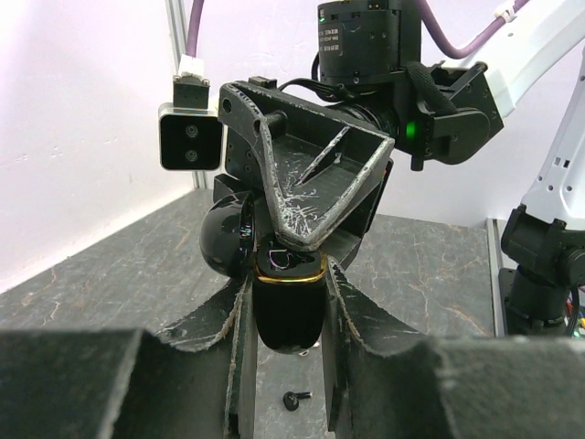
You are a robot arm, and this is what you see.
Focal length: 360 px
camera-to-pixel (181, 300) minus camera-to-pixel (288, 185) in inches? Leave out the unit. 15.1
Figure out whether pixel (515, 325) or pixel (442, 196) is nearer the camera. pixel (515, 325)
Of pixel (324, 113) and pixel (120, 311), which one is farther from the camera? pixel (120, 311)
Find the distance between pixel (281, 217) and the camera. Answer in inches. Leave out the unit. 5.2
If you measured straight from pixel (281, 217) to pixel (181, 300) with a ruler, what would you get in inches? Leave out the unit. 17.8
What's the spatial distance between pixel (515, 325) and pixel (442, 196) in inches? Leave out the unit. 14.2
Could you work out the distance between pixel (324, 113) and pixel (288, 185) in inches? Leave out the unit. 2.1
